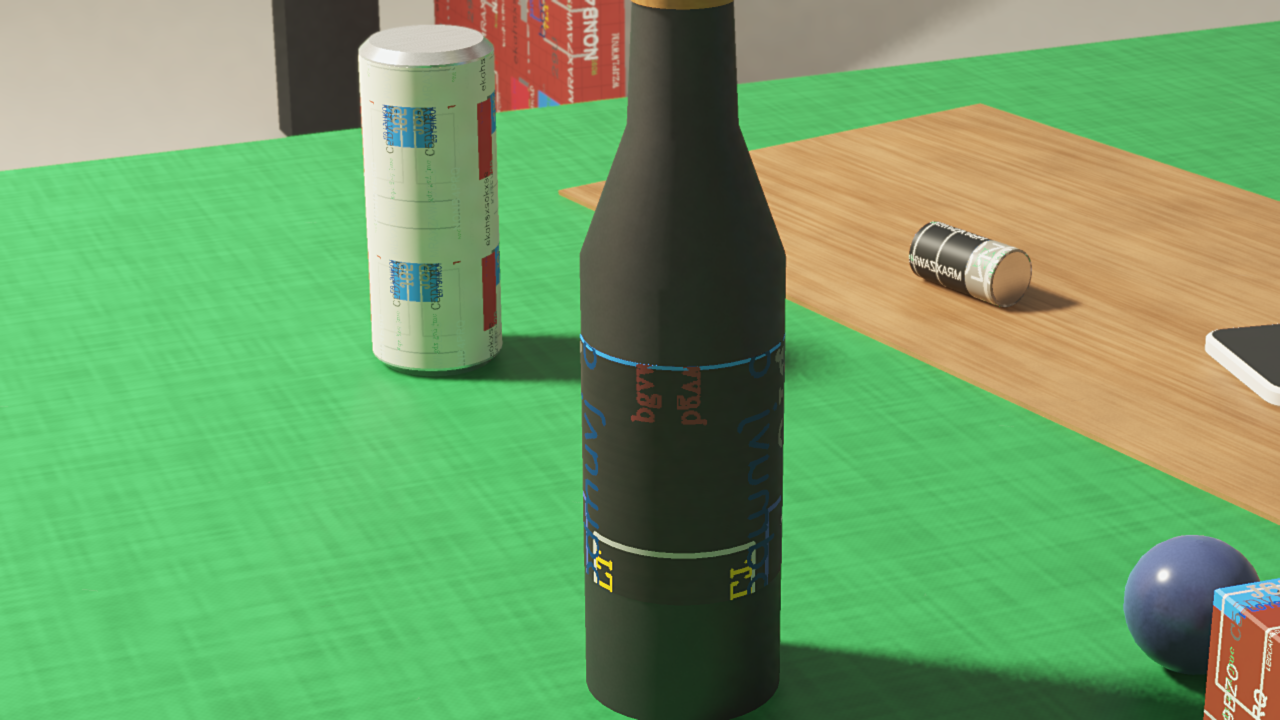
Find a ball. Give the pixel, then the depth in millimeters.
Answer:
[1181,598], 752 millimeters

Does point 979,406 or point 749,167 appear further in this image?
point 979,406

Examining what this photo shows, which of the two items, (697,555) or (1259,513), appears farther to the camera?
(1259,513)

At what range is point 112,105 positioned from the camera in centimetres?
389.1

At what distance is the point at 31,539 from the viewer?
0.870 m

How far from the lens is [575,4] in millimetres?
3312

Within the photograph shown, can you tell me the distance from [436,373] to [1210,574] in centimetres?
36.5

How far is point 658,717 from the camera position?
2.451 feet

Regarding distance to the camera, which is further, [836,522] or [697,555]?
[836,522]

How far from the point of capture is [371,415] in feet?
3.192

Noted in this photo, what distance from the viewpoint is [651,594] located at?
2.404 ft

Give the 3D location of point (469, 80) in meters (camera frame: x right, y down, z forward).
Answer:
(-0.066, -0.108, 0.969)

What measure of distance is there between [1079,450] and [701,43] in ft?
1.030

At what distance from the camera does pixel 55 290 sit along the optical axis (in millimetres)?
1110

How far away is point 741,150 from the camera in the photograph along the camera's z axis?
0.706 meters

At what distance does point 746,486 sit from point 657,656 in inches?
2.32

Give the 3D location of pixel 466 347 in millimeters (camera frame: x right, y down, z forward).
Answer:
(-70, -5, 1006)

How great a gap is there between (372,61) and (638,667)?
0.322m
